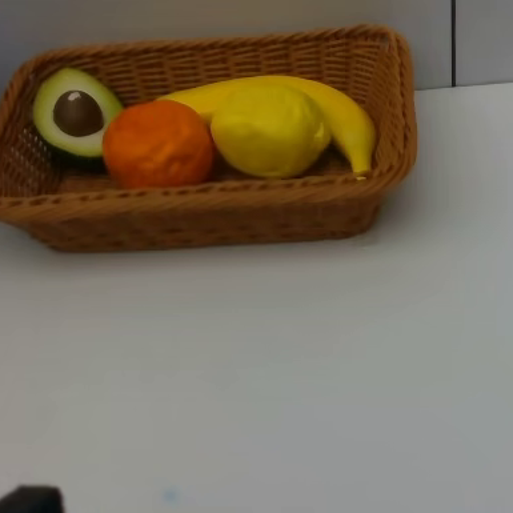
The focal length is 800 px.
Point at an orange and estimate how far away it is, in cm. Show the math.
Pixel: (157, 144)
Endpoints: (103, 143), (212, 143)
Apparent size = 212 - 103 = 109 px
Physical size ≈ 7.3 cm
Depth = focal length · physical size / apparent size = 800 · 7.3 / 109 = 53.6 cm
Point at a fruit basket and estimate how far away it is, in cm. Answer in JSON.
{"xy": [17, 184], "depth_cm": 56.4}
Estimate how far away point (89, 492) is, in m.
0.436
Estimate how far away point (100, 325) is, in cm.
52.1
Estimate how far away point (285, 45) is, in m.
0.618
